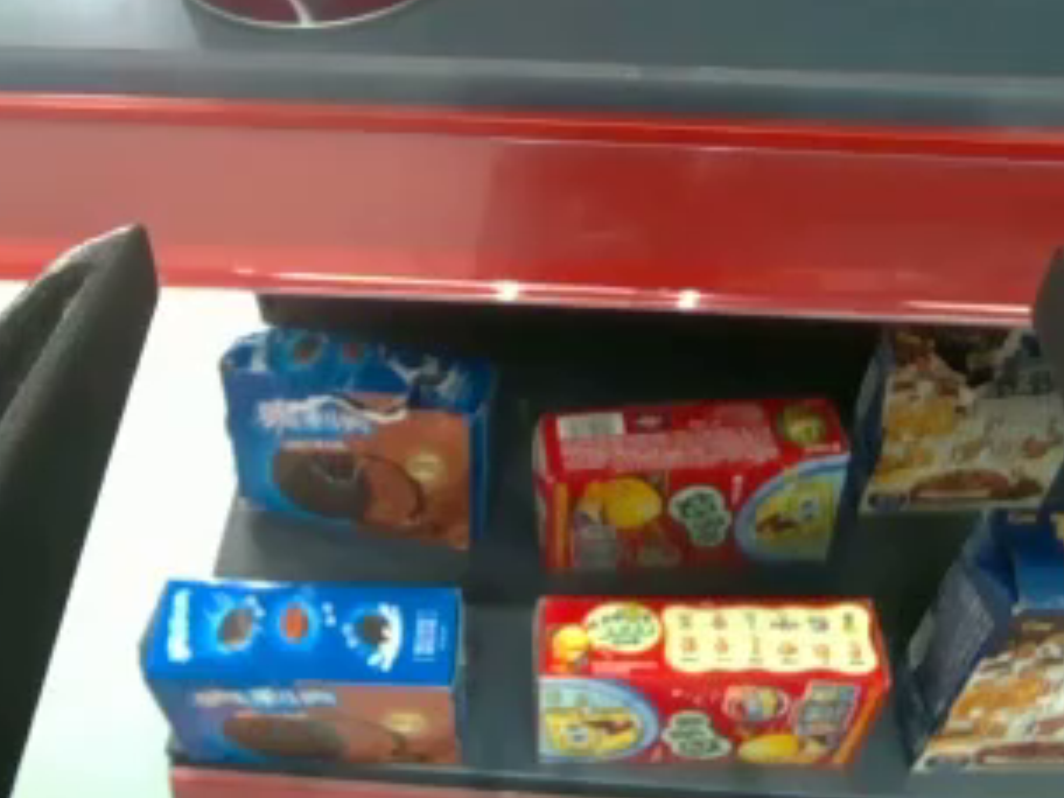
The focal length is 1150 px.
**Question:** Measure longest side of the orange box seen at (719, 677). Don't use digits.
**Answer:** fourteen centimetres

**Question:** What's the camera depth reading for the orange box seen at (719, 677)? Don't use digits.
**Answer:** forty-four centimetres

